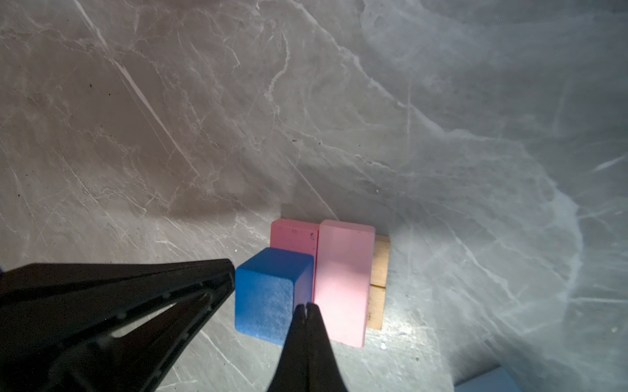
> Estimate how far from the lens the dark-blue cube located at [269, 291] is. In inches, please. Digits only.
3.8
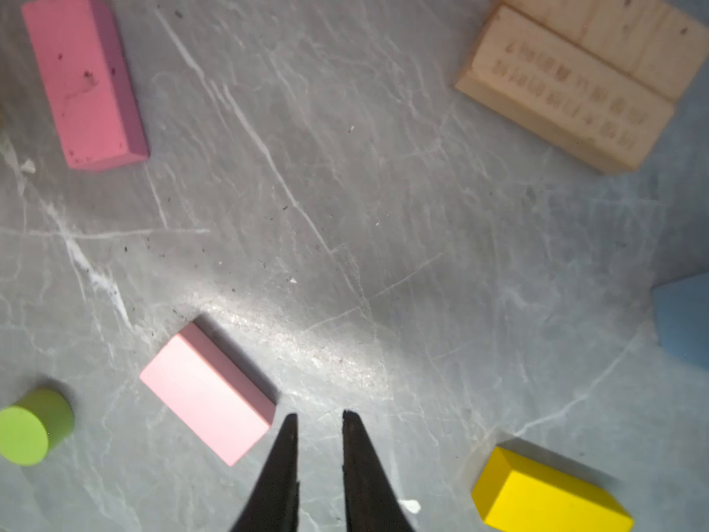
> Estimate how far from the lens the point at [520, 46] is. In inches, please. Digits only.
4.6
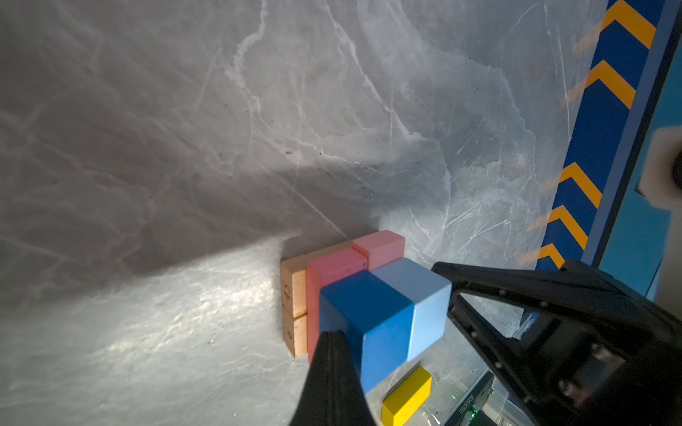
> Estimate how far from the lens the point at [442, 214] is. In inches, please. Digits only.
8.5
